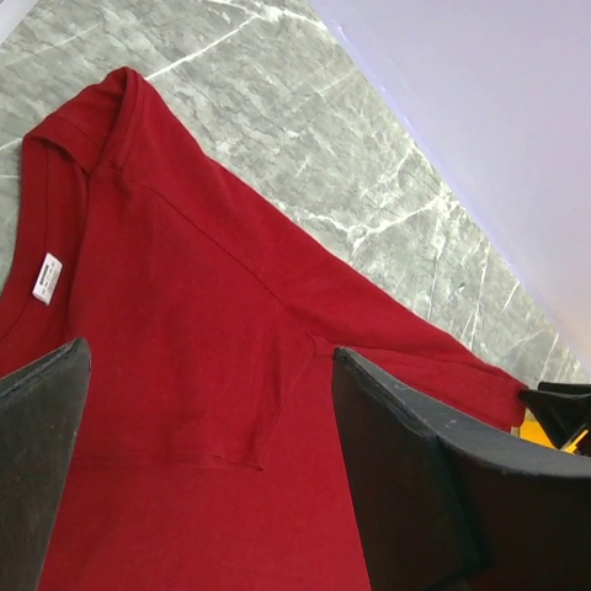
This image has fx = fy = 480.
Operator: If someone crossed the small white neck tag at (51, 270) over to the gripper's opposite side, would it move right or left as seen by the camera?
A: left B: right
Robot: B
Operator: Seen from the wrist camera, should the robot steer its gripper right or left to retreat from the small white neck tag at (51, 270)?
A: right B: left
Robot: A
